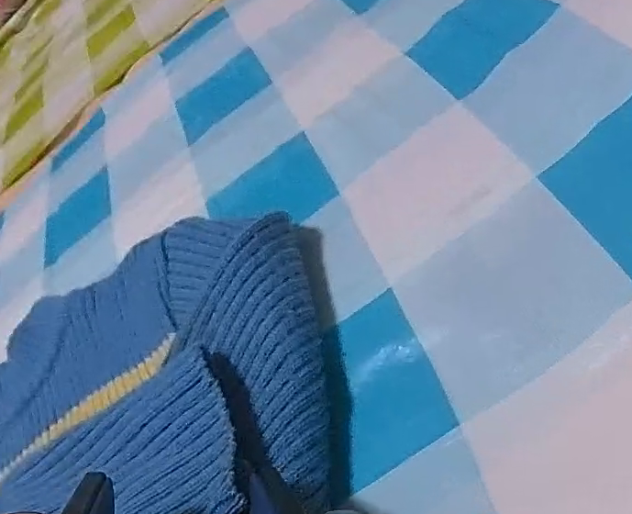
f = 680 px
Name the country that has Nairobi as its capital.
Nairobi is the capital of Kenya.
Of the surface at x=125, y=236 and the surface at x=160, y=240, which one is farther from the camera? Answer in a sentence.
Comparing the surface at x=125, y=236 and the surface at x=160, y=240, the more distant object is the surface at x=125, y=236.
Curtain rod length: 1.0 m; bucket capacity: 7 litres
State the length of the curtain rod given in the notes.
1.0 m
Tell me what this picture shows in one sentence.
A blue ribbed knit garment with a yellow stripe lies partly folded on a checkered covering, with dark gripper tips at the bottom edge and a green checkered area in the top left corner.
Find the distance between the sweater at pixel x=141, y=442 and the camera. Answer in a sentence.
The camera is separated from the sweater at pixel x=141, y=442 by 17.1 cm.
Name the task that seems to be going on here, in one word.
Folding
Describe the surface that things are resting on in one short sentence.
Things are resting on a shiny blue, white and pale pink checkered cloth.
What is the distance between the camera and the surface at x=99, y=503? Answer in a sentence.
The photo places the surface at x=99, y=503 at a depth of 11.1 cm.
